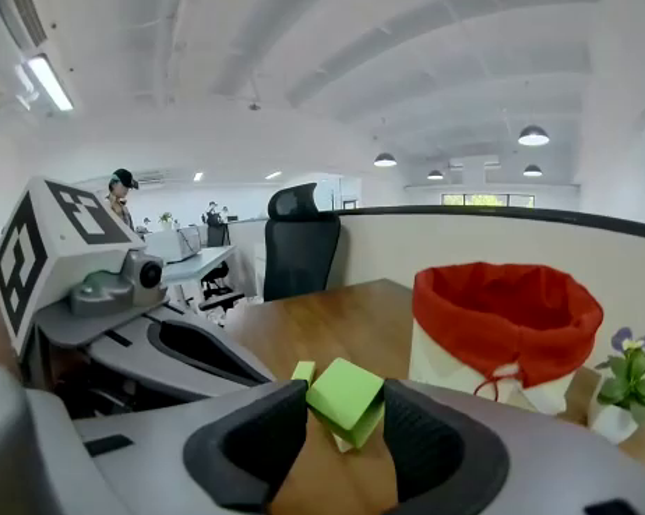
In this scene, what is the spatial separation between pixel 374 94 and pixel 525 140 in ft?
9.420

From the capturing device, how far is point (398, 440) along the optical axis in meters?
0.074

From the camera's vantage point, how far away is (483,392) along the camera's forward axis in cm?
10.7

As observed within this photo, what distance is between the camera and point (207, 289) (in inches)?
106.22

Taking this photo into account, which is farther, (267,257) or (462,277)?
(267,257)

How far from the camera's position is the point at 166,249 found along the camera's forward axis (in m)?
1.460

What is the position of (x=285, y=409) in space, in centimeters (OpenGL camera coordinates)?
(-1.8, -6.6, -7.9)

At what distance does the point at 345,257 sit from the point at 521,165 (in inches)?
238.90

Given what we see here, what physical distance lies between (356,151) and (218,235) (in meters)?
3.993

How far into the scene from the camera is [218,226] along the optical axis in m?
2.710

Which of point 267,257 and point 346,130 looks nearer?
point 267,257

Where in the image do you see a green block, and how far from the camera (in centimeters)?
[348, 397], 9.4 centimeters

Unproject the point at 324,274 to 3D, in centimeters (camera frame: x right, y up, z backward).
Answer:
(0.8, -7.2, -90.6)

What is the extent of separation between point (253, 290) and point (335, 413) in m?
2.245

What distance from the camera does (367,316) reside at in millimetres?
529

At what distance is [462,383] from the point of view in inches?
4.81

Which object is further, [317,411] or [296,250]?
[296,250]

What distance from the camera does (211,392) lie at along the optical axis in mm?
84
